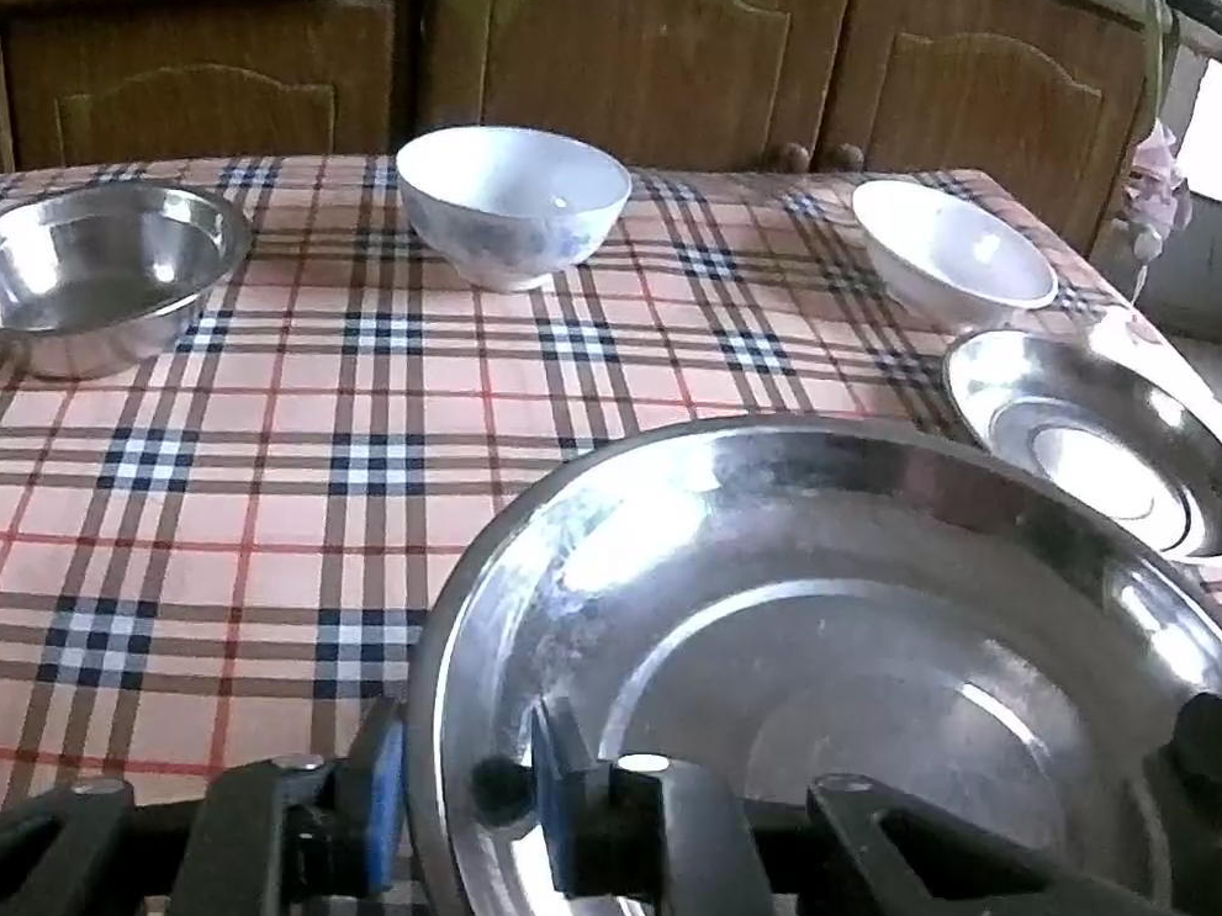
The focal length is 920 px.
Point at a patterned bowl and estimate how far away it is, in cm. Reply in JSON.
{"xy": [530, 184], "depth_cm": 52.6}
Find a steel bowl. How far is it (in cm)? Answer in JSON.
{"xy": [93, 279], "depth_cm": 45.9}
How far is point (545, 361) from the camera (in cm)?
45.7
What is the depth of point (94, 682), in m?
0.30
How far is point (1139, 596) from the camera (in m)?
0.18
